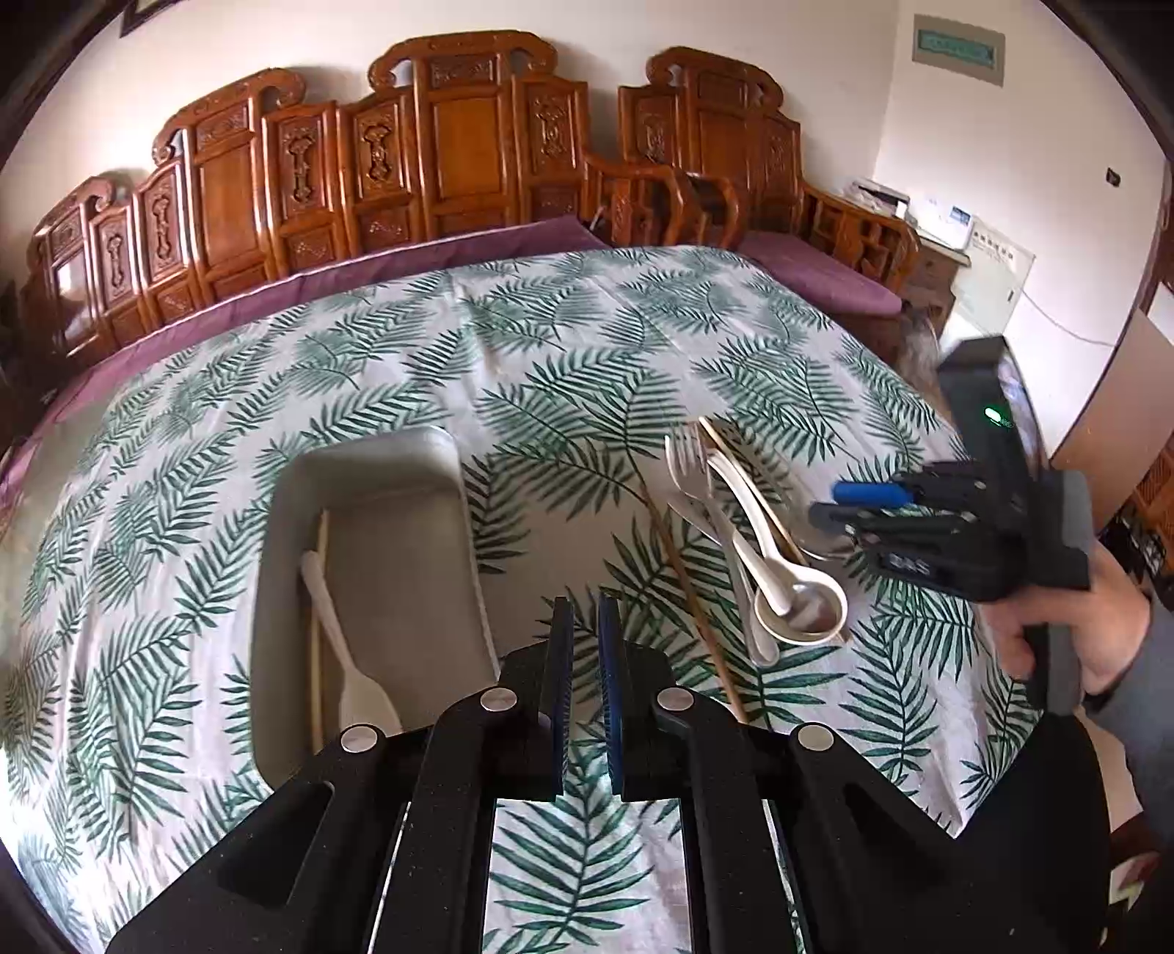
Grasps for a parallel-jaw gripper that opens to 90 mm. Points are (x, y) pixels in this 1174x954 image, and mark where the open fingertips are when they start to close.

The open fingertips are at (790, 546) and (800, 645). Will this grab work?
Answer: No

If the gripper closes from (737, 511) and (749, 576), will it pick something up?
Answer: No

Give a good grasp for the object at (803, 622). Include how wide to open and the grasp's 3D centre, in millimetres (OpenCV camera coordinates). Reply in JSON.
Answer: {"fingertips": [[709, 549], [776, 536]], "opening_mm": 51, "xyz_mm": [101, 28, 278]}

